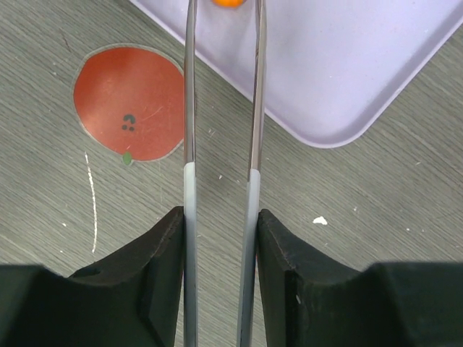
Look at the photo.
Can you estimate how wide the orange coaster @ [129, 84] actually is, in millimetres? approx. 79 mm
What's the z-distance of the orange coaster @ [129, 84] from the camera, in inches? approx. 9 in
